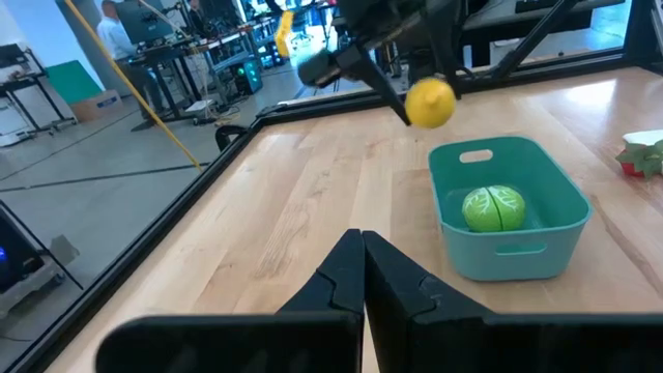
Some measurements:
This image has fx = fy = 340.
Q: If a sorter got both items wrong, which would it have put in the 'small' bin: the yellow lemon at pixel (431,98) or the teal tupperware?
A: the teal tupperware
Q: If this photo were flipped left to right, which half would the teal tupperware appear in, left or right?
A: left
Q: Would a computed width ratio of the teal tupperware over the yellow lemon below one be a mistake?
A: yes
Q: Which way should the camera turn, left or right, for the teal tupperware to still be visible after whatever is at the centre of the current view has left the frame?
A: right
